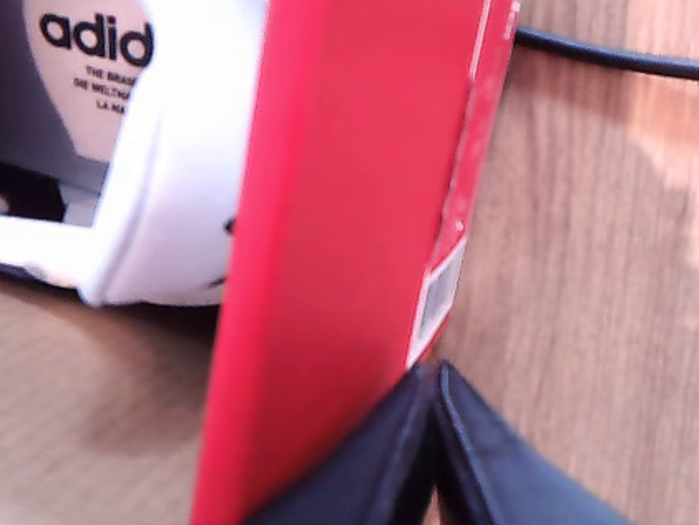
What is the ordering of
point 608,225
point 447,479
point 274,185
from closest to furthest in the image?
1. point 274,185
2. point 447,479
3. point 608,225

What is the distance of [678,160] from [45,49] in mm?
152

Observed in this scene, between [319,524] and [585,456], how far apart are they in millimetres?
126

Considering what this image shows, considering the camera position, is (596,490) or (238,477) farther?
(596,490)

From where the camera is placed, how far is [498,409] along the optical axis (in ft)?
0.643

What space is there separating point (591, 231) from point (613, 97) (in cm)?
3.2

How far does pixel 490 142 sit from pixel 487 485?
0.112m

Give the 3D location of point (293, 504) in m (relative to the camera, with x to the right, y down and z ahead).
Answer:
(-0.006, 0.027, 0.087)

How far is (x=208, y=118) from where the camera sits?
0.422 ft

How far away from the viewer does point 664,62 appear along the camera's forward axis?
16.1cm

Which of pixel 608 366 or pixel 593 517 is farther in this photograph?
pixel 608 366

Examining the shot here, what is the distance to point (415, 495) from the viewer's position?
0.106 meters

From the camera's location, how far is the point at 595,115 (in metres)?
0.173

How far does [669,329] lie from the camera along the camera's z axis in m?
0.175

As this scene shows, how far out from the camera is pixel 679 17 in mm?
161

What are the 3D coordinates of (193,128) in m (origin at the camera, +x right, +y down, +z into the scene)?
(-0.026, -0.022, 0.127)

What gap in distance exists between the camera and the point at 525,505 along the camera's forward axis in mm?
84
